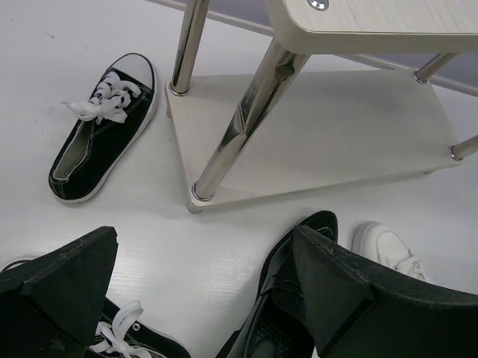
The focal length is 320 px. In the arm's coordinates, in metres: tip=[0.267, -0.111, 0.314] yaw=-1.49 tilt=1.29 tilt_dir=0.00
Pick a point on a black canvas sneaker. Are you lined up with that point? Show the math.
Black canvas sneaker: at (119, 109)
Where the gripper would land if it went straight down: (155, 294)
Error right in the image ≈ -0.067 m
Error up in the image ≈ 0.231 m
Image right, in the arm's axes = (cos(yaw), sin(yaw)) = (cos(-1.49), sin(-1.49)) = (0.081, -0.997)
Image up, in the arm's axes = (-sin(yaw), cos(yaw)) = (0.997, 0.081)
Move = error right × image right + error up × image up = -0.067 × (0.081, -0.997) + 0.231 × (0.997, 0.081) = (0.225, 0.086) m
Goal = tip + move = (0.267, -0.111) + (0.225, 0.086) = (0.492, -0.025) m
Length of the move = √(0.225² + 0.086²) = 0.241 m
Lined up (within 0.02 m)? 0.241 ≥ 0.02, so no
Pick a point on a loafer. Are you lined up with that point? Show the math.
Loafer: at (266, 355)
Where the gripper would land if it went straight down: (155, 294)
Error right in the image ≈ 0.123 m
Error up in the image ≈ -0.071 m
Image right, in the arm's axes = (cos(yaw), sin(yaw)) = (cos(-1.49), sin(-1.49)) = (0.081, -0.997)
Image up, in the arm's axes = (-sin(yaw), cos(yaw)) = (0.997, 0.081)
Move = error right × image right + error up × image up = 0.123 × (0.081, -0.997) + (-0.071) × (0.997, 0.081) = (-0.061, -0.128) m
Goal = tip + move = (0.267, -0.111) + (-0.061, -0.128) = (0.206, -0.239) m
Length of the move = √((-0.061)² + (-0.128)²) = 0.142 m
Lined up (within 0.02 m)? 0.142 ≥ 0.02, so no
